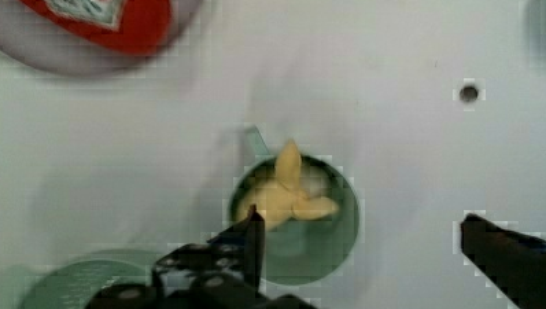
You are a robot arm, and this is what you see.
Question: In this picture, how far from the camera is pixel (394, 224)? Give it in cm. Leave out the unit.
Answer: 40.8

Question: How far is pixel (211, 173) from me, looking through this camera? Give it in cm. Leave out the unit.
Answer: 42.2

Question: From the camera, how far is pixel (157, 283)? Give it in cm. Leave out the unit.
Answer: 10.8

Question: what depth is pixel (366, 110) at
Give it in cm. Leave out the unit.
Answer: 41.3

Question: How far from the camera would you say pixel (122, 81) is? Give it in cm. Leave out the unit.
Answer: 43.2

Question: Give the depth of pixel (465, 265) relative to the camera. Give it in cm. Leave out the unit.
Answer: 40.3

